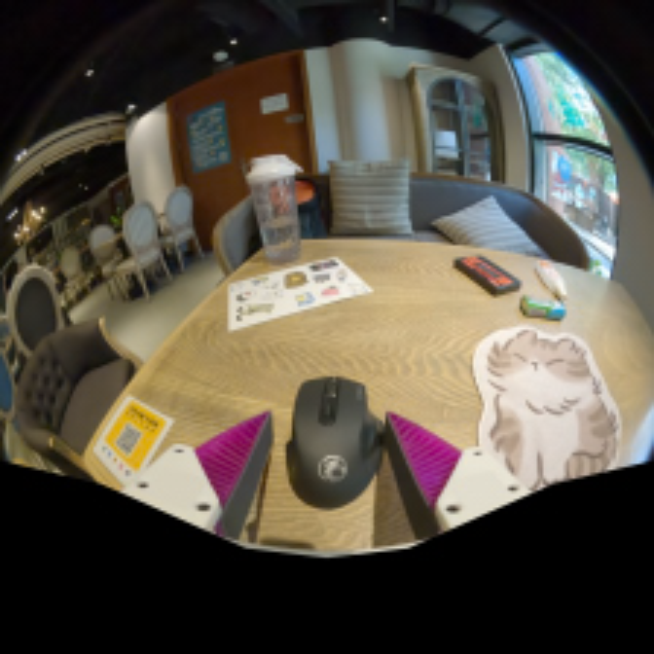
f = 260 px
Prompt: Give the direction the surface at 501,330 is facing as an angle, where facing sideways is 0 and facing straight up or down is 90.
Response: approximately 90 deg

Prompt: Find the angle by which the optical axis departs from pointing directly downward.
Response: approximately 53 deg

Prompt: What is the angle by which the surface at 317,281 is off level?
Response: approximately 1 deg

